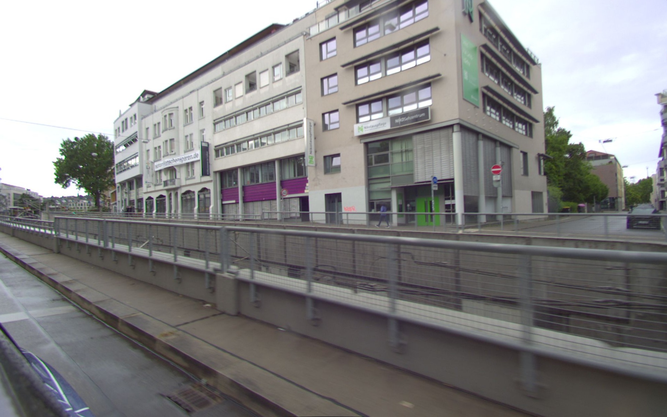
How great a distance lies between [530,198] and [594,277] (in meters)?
30.0

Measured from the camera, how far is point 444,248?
10840 millimetres

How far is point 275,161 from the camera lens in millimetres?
34356

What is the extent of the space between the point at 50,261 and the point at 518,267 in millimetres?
12915

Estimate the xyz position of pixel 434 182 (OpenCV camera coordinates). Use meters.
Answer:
(7.40, -1.69, 24.23)

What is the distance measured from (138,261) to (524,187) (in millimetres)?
35197

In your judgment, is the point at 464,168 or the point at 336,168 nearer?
the point at 464,168

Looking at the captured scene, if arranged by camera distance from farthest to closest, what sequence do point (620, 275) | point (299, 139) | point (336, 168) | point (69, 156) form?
point (69, 156) > point (299, 139) > point (336, 168) > point (620, 275)

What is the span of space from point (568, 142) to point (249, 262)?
6800cm

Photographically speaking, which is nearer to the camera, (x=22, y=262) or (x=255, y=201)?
(x=22, y=262)

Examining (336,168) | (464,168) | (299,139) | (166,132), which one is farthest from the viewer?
(166,132)

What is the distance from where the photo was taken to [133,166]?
5662 cm

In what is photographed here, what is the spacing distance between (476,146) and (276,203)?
63.8 feet

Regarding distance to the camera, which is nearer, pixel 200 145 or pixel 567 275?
pixel 567 275

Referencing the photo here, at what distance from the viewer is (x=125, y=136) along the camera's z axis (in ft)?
197

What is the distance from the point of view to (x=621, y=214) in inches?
325

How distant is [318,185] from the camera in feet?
99.7

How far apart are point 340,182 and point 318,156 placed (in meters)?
3.38

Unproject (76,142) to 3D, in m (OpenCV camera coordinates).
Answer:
(-56.96, -14.25, 78.32)

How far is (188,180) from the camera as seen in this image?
4570 centimetres

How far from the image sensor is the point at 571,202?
210 feet

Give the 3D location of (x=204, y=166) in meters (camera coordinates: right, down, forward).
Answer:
(-14.74, -4.67, 41.27)

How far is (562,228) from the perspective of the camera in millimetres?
9040
